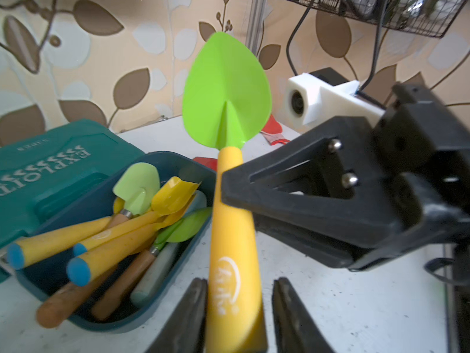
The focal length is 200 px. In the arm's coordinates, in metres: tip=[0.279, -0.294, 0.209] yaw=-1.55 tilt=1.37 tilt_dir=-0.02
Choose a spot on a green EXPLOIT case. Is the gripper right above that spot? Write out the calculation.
Green EXPLOIT case: at (23, 180)
Going straight down, the gripper lands at: (241, 287)
Gap right in the image ≈ -0.288 m
Gap up in the image ≈ 0.171 m
Image right, in the arm's axes = (cos(yaw), sin(yaw)) = (cos(-1.55), sin(-1.55)) = (0.021, -1.000)
Image up, in the arm's axes = (-sin(yaw), cos(yaw)) = (1.000, 0.021)
Move = gap right × image right + gap up × image up = -0.288 × (0.021, -1.000) + 0.171 × (1.000, 0.021) = (0.165, 0.292) m
New position = tip + move = (0.279, -0.294) + (0.165, 0.292) = (0.444, -0.002) m
Length of the move = √(0.165² + 0.292²) = 0.335 m
Lined up (within 0.02 m)? 0.335 ≥ 0.02, so no
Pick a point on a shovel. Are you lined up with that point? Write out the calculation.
Shovel: at (227, 96)
Going straight down, the gripper lands at: (241, 287)
Gap right in the image ≈ -0.021 m
Gap up in the image ≈ 0.119 m
Image right, in the arm's axes = (cos(yaw), sin(yaw)) = (cos(-1.55), sin(-1.55)) = (0.021, -1.000)
Image up, in the arm's axes = (-sin(yaw), cos(yaw)) = (1.000, 0.021)
Move = gap right × image right + gap up × image up = -0.021 × (0.021, -1.000) + 0.119 × (1.000, 0.021) = (0.119, 0.023) m
New position = tip + move = (0.279, -0.294) + (0.119, 0.023) = (0.398, -0.271) m
Length of the move = √(0.119² + 0.023²) = 0.121 m
Lined up (within 0.02 m)? 0.121 ≥ 0.02, so no
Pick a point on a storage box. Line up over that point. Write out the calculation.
Storage box: at (43, 277)
Going straight down, the gripper lands at: (241, 287)
Gap right in the image ≈ -0.193 m
Gap up in the image ≈ 0.063 m
Image right, in the arm's axes = (cos(yaw), sin(yaw)) = (cos(-1.55), sin(-1.55)) = (0.021, -1.000)
Image up, in the arm's axes = (-sin(yaw), cos(yaw)) = (1.000, 0.021)
Move = gap right × image right + gap up × image up = -0.193 × (0.021, -1.000) + 0.063 × (1.000, 0.021) = (0.059, 0.194) m
New position = tip + move = (0.279, -0.294) + (0.059, 0.194) = (0.338, -0.100) m
Length of the move = √(0.059² + 0.194²) = 0.203 m
Already lined up (within 0.02 m)? 0.203 ≥ 0.02, so no
